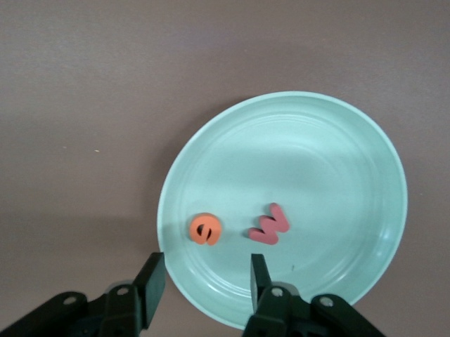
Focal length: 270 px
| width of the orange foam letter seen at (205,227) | 2.6 cm |
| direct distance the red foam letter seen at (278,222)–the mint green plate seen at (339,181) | 6.2 cm |
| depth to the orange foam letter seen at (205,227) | 22.0 cm |
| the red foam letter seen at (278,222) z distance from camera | 22.9 cm |
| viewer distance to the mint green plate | 22.9 cm |
